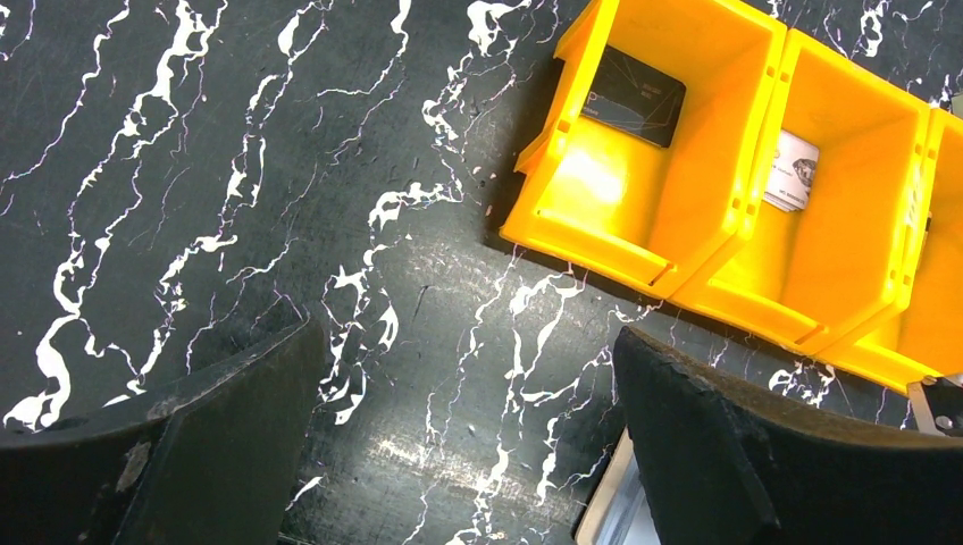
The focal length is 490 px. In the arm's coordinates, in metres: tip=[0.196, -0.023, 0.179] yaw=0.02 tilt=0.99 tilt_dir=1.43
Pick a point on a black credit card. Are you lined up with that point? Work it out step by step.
Black credit card: pixel (633, 102)
Going straight down, the gripper lands at: (407, 330)
Error right in the image: about 0.158 m
Error up in the image: about 0.162 m
Image right, in the arm's axes = (cos(yaw), sin(yaw)) = (cos(0.02), sin(0.02)) = (1.000, 0.020)
Image up, in the arm's axes = (-sin(yaw), cos(yaw)) = (-0.020, 1.000)
Move = error right * image right + error up * image up = 0.158 * (1.000, 0.020) + 0.162 * (-0.020, 1.000) = (0.155, 0.165) m
New position = tip + move = (0.196, -0.023) + (0.155, 0.165) = (0.351, 0.142) m
Length of the move = sqrt(0.155^2 + 0.165^2) = 0.226 m
Lined up (within 0.02 m)? 0.226 >= 0.02, so no
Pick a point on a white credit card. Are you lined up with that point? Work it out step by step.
White credit card: pixel (797, 153)
Going straight down, the gripper lands at: (407, 330)
Error right in the image: about 0.301 m
Error up in the image: about 0.136 m
Image right, in the arm's axes = (cos(yaw), sin(yaw)) = (cos(0.02), sin(0.02)) = (1.000, 0.020)
Image up, in the arm's axes = (-sin(yaw), cos(yaw)) = (-0.020, 1.000)
Move = error right * image right + error up * image up = 0.301 * (1.000, 0.020) + 0.136 * (-0.020, 1.000) = (0.298, 0.142) m
New position = tip + move = (0.196, -0.023) + (0.298, 0.142) = (0.494, 0.119) m
Length of the move = sqrt(0.298^2 + 0.142^2) = 0.330 m
Lined up (within 0.02 m)? 0.330 >= 0.02, so no
